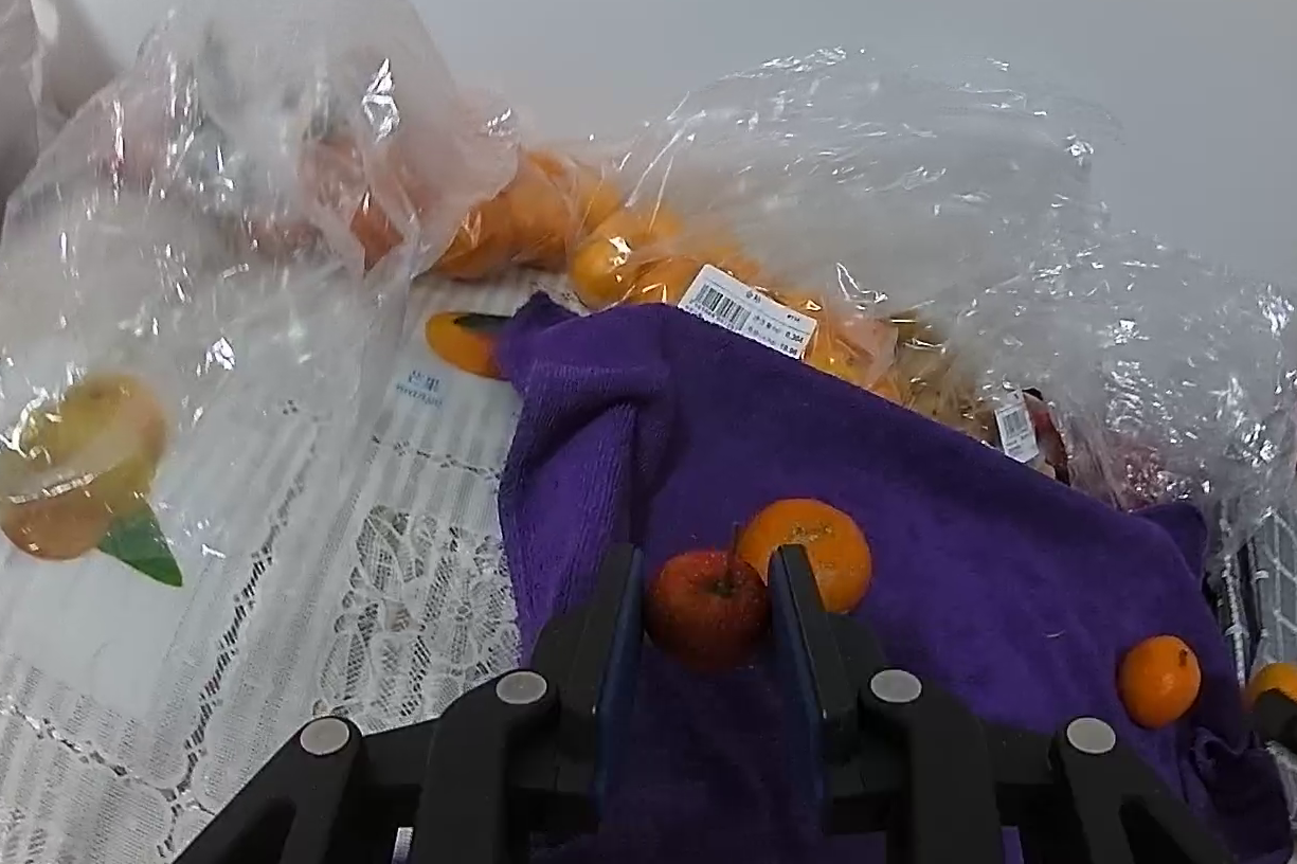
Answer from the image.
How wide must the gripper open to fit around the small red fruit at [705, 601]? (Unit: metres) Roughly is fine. I'd estimate 0.02 metres.
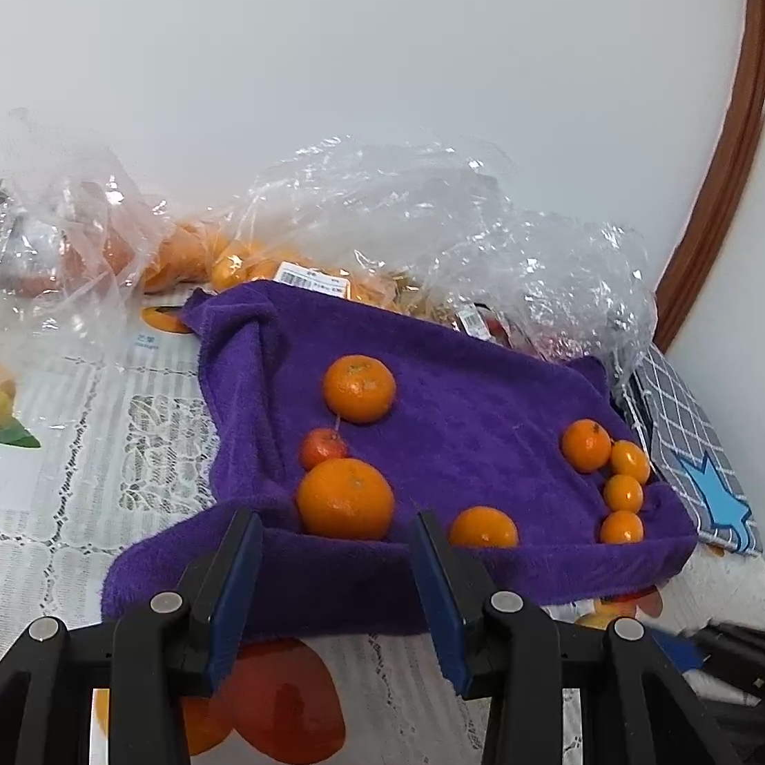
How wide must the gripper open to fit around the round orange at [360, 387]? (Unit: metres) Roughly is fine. I'd estimate 0.04 metres.
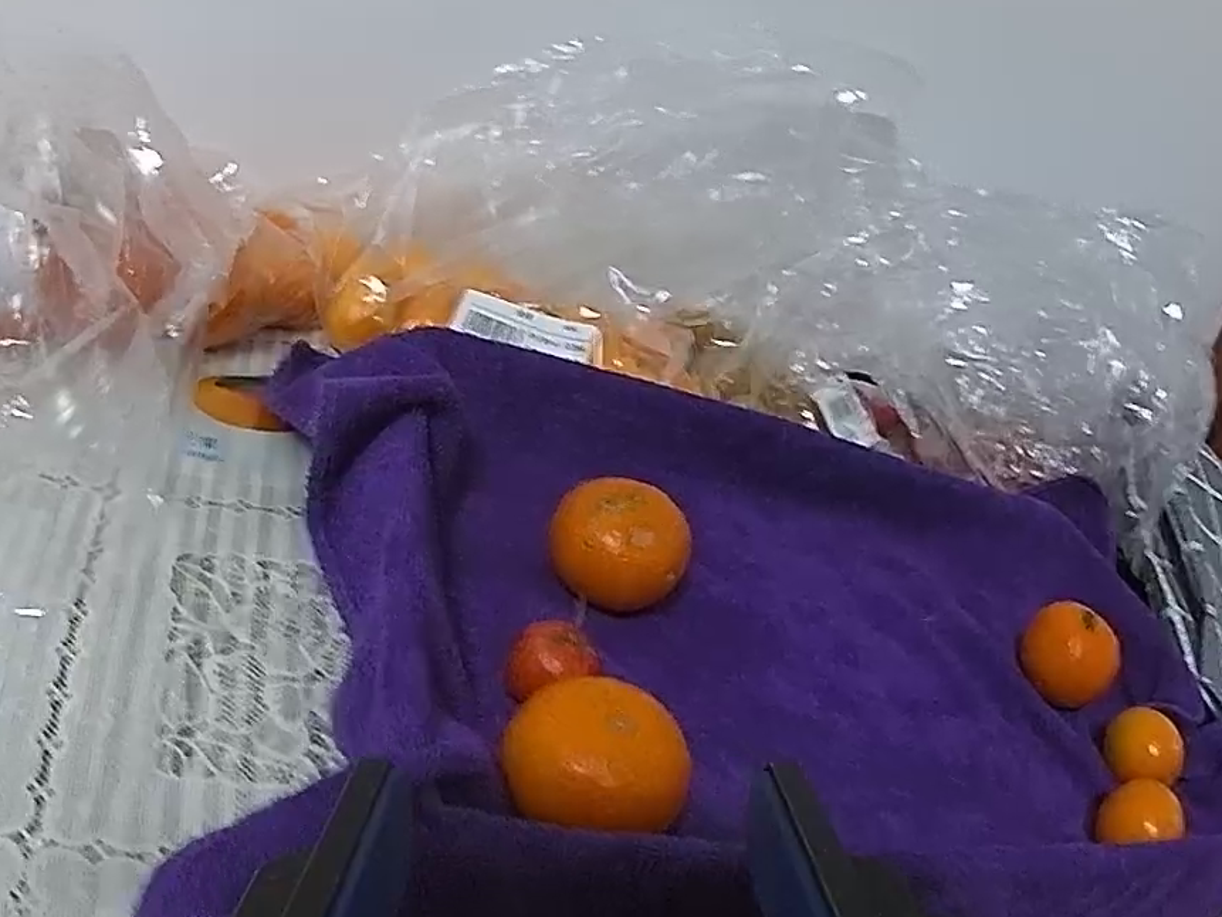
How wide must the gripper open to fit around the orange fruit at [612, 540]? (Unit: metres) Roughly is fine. I'd estimate 0.04 metres.
